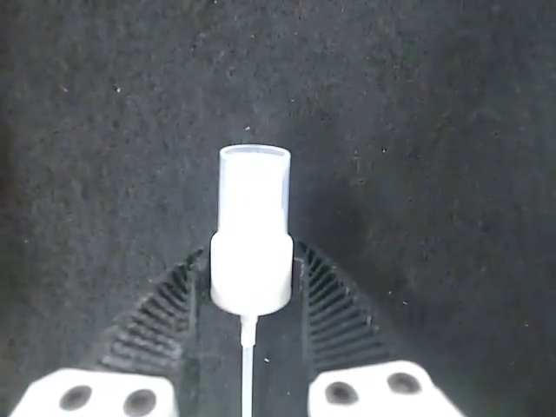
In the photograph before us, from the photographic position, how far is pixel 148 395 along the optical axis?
74 mm

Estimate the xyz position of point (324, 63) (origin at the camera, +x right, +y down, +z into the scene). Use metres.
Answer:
(0.017, -0.048, 0.135)

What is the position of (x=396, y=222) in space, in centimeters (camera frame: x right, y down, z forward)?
(4.3, 0.6, 13.8)

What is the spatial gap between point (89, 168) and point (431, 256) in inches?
4.83

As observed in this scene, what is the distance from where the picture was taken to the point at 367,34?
0.441 ft

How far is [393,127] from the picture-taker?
13.6 cm

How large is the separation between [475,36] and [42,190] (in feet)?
0.519

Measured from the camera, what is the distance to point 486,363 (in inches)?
5.51

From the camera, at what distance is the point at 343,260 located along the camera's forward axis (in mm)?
139

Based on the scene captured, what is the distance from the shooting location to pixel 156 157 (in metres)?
0.137

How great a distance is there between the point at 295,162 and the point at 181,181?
40 mm

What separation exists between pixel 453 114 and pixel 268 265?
0.273 feet

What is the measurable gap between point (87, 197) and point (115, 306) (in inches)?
1.55

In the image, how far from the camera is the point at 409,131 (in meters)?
0.136

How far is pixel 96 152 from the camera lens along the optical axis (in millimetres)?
137

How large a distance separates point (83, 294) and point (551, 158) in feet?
0.554

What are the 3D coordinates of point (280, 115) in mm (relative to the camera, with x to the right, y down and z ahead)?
(2, -31, 136)

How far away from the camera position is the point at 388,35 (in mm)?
135
